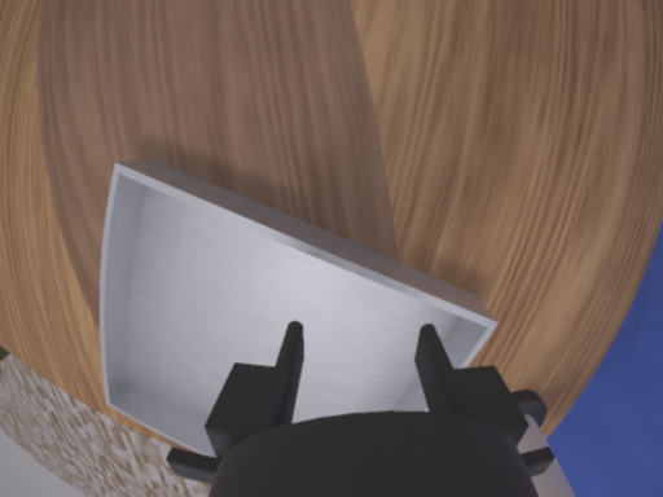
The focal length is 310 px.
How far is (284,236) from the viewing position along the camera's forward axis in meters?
0.17

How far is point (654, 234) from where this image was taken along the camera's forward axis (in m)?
0.19

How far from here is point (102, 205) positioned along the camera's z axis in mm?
210

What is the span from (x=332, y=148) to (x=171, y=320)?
194mm

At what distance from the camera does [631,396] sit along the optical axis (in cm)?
25.2

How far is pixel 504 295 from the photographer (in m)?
0.22

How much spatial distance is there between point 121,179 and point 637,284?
0.48 meters

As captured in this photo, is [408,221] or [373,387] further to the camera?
[373,387]

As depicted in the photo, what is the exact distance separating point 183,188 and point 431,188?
0.523 feet

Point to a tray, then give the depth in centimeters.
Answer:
(244,299), 22.5 centimeters

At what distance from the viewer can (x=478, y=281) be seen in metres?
0.22

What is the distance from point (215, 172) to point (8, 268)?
35.7 cm

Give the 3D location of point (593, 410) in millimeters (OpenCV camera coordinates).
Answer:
(423, 262, 314)

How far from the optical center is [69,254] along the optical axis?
227 millimetres

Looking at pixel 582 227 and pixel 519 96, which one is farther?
pixel 582 227

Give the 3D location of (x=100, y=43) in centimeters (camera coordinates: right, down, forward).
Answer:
(-19.7, -17.5, 16.6)

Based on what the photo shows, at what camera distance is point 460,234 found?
20.6 cm

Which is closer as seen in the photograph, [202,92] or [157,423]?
[202,92]
